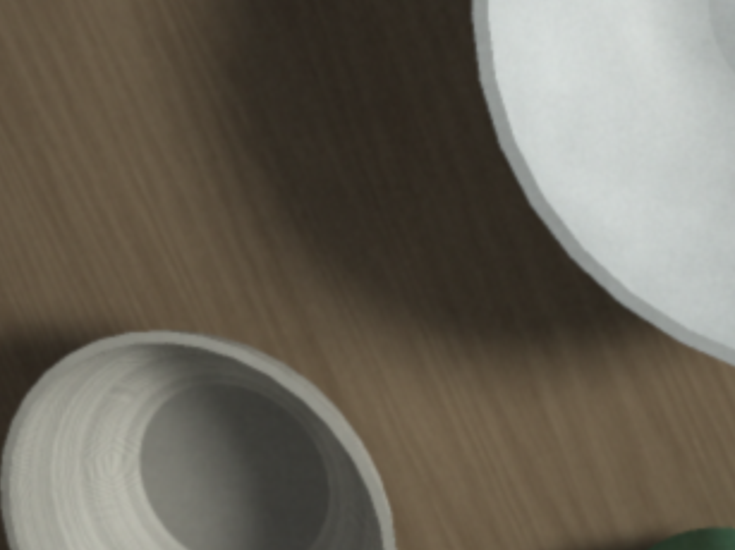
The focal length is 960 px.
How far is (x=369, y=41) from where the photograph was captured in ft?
0.789

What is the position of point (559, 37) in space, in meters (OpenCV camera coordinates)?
(0.041, -0.051, 0.206)

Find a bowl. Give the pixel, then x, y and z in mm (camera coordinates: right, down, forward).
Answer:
[197, 512], at (-51, 72, 287)

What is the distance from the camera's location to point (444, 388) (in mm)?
261

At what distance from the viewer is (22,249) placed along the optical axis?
282mm

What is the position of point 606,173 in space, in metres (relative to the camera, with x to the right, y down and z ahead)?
(0.051, -0.022, 0.209)

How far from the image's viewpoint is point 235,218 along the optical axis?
0.861ft

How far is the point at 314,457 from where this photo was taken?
0.272m

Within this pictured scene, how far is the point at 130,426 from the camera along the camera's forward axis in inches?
11.08

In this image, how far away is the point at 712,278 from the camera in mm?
206

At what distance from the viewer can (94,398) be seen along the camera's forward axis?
26.9 centimetres
